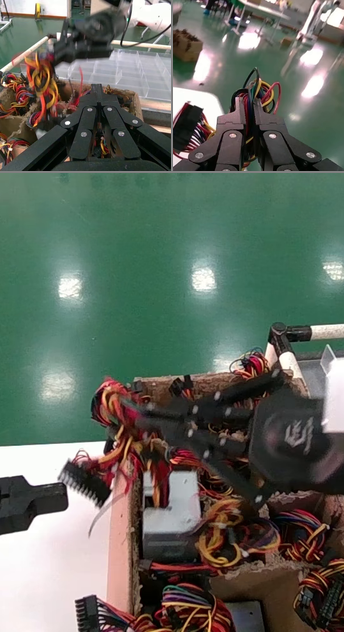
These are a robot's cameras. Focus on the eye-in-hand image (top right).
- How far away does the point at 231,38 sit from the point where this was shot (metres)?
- 4.713 metres
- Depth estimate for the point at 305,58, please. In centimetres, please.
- 561.4 centimetres
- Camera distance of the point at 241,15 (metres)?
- 5.738 metres
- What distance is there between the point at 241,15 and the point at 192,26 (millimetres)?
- 1663 millimetres
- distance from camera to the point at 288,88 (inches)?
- 140.9 inches
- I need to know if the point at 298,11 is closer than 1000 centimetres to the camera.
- yes
